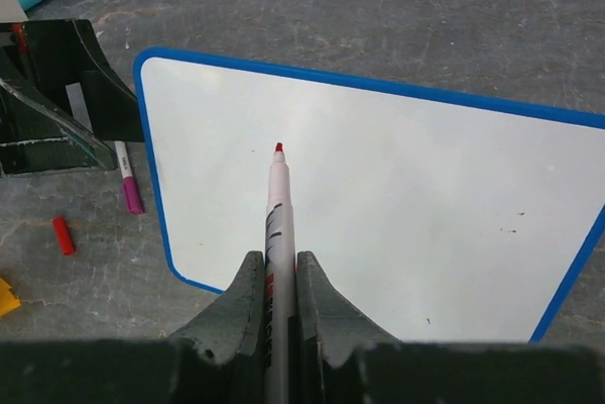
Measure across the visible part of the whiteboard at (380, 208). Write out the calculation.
True size: about 29.8 cm
Edge pixels: (152, 172), (595, 242)
Size in the image = sqrt((595 - 152)^2 + (242 - 172)^2) = 448 px
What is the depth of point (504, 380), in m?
0.03
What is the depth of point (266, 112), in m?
0.28
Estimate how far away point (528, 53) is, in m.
0.40
